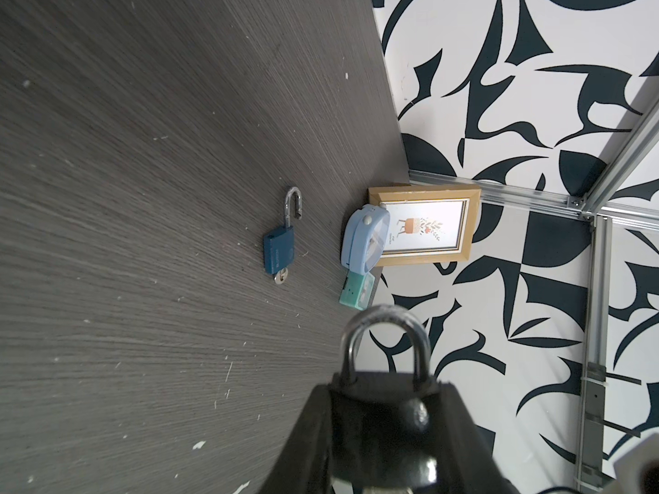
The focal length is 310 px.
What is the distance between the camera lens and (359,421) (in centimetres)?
8.6

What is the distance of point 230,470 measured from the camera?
13.60 inches

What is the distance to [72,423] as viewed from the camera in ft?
0.672

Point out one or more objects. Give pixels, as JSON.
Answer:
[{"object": "padlock", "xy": [379, 311]}]

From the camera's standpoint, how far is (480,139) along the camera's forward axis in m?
0.587

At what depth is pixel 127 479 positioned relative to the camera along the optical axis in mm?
244

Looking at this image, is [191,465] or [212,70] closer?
[212,70]

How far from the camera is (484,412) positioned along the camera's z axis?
576 mm

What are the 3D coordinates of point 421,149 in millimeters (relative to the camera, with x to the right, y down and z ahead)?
(221, -219, 690)

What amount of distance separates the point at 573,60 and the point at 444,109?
219 mm

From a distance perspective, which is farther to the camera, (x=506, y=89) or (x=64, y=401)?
(x=506, y=89)

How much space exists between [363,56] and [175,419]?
0.422 meters

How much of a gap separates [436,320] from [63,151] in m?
0.652

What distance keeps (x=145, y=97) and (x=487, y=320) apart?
2.184 ft

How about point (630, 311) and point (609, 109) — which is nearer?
point (609, 109)

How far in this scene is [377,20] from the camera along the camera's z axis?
0.451m

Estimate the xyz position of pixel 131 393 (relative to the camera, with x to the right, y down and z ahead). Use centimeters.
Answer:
(-12.5, 8.8, 23.0)

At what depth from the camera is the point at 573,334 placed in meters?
0.553
